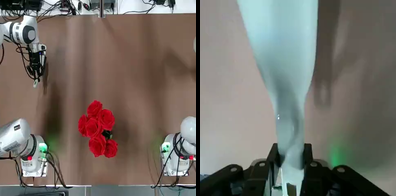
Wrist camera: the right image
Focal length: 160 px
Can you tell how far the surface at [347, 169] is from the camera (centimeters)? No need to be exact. 10 cm
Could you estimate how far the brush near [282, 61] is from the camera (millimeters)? 94 mm
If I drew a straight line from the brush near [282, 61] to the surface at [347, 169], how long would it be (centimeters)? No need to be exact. 8 cm
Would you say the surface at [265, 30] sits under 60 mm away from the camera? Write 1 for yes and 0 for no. 0
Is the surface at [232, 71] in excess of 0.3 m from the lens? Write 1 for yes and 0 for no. 0
